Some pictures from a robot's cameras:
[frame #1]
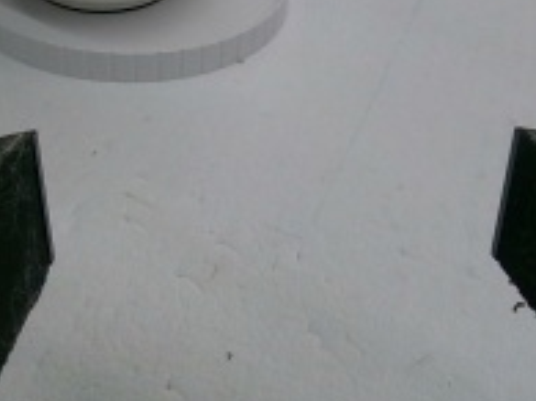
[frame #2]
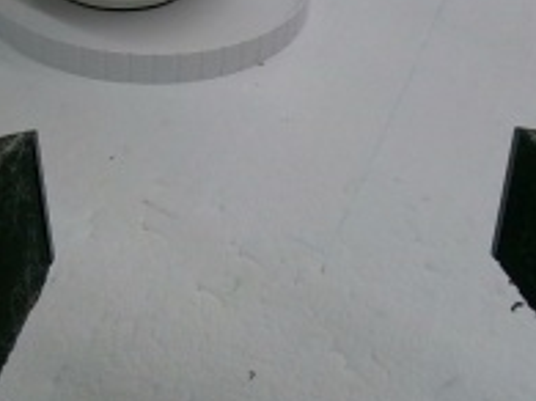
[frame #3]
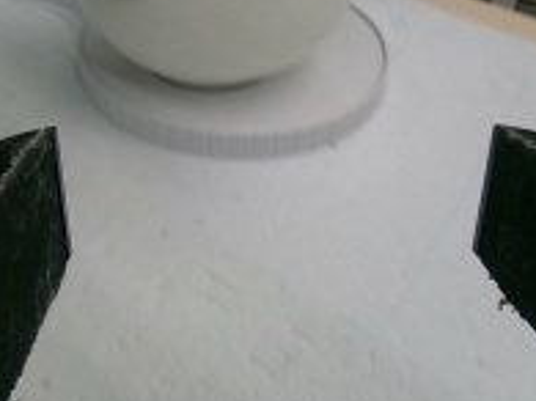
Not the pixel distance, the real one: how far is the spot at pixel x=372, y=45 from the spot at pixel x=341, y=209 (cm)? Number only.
12.0

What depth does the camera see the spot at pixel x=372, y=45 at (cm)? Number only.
33.3

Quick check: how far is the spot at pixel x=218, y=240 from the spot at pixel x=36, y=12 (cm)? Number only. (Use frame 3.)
20.9

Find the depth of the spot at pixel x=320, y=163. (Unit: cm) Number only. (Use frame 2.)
23.2

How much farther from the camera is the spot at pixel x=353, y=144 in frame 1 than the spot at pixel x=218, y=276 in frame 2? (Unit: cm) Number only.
5.7

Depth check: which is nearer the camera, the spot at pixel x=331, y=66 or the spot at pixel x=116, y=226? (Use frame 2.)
spot at pixel x=116, y=226

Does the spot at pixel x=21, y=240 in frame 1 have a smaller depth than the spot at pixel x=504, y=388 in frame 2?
Yes

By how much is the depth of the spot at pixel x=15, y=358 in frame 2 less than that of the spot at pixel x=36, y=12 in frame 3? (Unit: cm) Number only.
18.8

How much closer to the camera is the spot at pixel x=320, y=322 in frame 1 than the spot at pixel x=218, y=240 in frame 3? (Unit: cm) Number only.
5.0

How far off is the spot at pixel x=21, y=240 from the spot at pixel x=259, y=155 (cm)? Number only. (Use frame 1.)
14.7

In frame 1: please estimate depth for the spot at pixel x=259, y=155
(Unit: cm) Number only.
23.6

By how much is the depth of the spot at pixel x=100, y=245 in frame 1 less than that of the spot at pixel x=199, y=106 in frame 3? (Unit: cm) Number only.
8.3

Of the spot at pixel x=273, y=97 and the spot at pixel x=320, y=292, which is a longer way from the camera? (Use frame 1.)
spot at pixel x=273, y=97

